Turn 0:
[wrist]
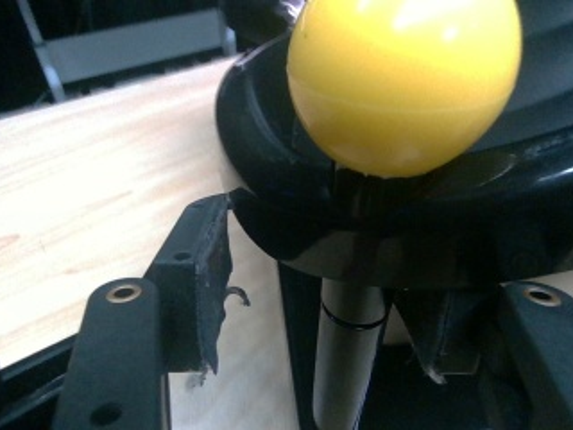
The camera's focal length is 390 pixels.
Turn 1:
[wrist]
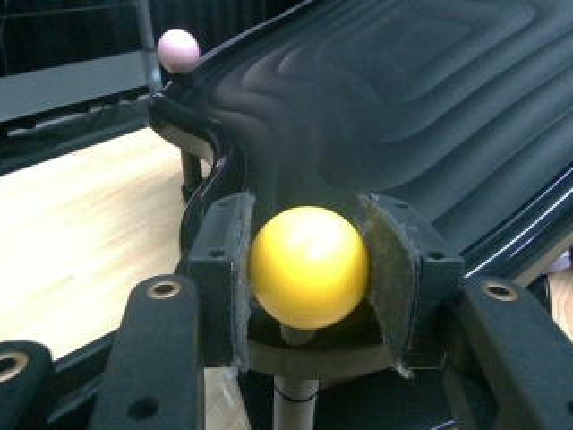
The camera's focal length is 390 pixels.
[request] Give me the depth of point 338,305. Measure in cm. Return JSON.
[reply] {"value_cm": 8.8}
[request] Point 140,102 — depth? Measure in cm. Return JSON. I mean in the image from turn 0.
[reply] {"value_cm": 37.5}
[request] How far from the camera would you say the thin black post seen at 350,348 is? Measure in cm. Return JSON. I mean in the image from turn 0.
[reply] {"value_cm": 9.2}
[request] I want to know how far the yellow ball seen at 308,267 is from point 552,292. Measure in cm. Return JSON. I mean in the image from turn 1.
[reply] {"value_cm": 26.7}
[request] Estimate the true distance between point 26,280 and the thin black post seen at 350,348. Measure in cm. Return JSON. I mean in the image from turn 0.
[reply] {"value_cm": 18.5}
